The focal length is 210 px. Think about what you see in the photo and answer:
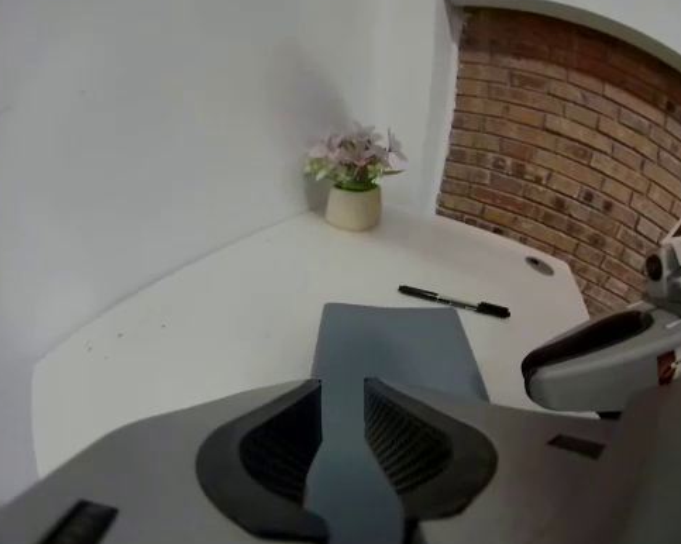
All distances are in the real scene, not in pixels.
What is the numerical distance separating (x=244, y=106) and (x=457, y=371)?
47.0 cm

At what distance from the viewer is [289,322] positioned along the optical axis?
0.23m

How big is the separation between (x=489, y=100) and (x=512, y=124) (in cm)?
11.2

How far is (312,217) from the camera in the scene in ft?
1.55

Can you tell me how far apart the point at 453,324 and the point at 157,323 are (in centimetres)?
35.2

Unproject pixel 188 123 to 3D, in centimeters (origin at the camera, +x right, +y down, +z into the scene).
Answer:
(-22.2, -21.6, 23.2)

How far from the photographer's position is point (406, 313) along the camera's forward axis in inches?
9.03

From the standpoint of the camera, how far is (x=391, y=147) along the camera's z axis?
365mm

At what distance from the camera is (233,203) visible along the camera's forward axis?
0.35 meters

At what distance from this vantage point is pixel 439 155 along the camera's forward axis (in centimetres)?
68.8

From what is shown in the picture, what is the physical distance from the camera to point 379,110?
0.57 metres

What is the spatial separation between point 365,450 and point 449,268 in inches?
11.22

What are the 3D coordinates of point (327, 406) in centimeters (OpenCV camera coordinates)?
(-1.0, 10.5, 14.9)

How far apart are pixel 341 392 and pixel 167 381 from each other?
0.17m

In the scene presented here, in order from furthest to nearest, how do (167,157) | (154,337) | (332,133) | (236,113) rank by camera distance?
(332,133) → (236,113) → (167,157) → (154,337)

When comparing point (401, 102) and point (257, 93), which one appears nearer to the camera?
point (257, 93)

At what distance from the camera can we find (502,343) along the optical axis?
0.20m

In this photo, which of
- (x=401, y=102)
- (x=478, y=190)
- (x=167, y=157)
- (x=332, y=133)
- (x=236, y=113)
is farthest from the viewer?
(x=478, y=190)

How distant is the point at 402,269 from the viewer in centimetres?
31.6

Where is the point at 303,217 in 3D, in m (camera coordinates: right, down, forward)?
(-0.084, -0.125, 0.475)

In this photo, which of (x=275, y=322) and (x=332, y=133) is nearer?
(x=275, y=322)

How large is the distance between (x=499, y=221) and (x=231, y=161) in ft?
2.80

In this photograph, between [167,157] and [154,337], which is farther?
[167,157]
